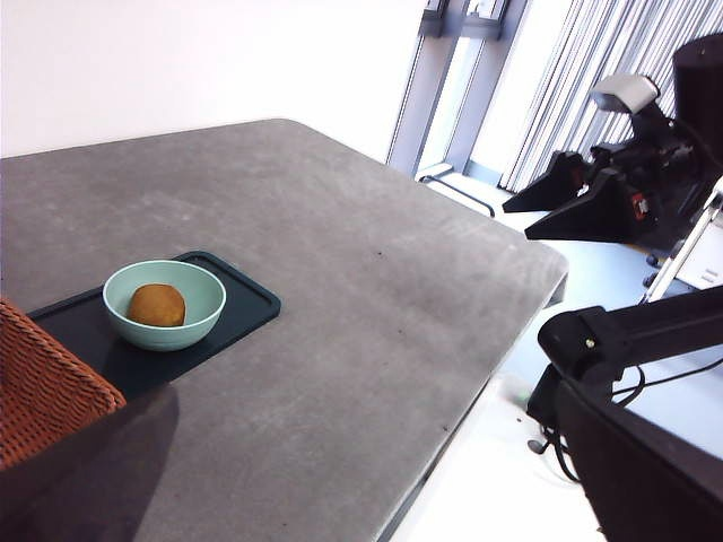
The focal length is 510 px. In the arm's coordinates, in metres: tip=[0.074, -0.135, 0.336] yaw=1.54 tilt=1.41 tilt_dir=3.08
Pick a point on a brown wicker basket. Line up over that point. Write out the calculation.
Brown wicker basket: pixel (53, 394)
Going straight down, the gripper lands: below the picture
Offset right in the picture: about -0.215 m
Offset up in the picture: about 0.236 m
Picture right, in the arm's axes = (cos(yaw), sin(yaw)) = (cos(1.54), sin(1.54)) = (0.031, 1.000)
Picture up, in the arm's axes = (-sin(yaw), cos(yaw)) = (-1.000, 0.031)
Move = offset right * picture right + offset up * picture up = -0.215 * (0.031, 1.000) + 0.236 * (-1.000, 0.031) = (-0.243, -0.208) m
New position = tip + move = (0.074, -0.135) + (-0.243, -0.208) = (-0.169, -0.343) m
Length of the move = sqrt((-0.243)^2 + (-0.208)^2) = 0.320 m
Lined up before moving (within 0.02 m)? 0.320 >= 0.02, so no
